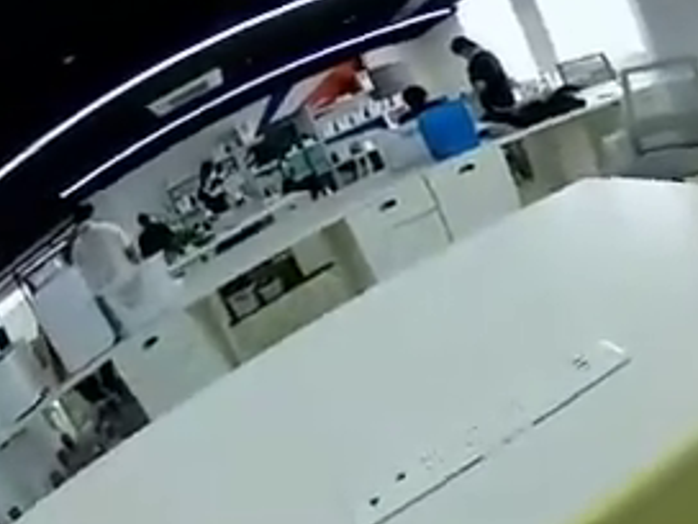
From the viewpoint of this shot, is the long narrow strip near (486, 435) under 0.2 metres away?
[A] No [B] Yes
A
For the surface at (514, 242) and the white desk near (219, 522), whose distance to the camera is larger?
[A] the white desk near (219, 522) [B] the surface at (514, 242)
B
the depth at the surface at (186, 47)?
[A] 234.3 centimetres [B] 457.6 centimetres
B
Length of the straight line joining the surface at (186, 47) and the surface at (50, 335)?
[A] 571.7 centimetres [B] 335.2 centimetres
B
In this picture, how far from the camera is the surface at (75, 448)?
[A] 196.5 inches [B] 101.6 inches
B
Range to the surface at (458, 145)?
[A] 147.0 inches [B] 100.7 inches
B
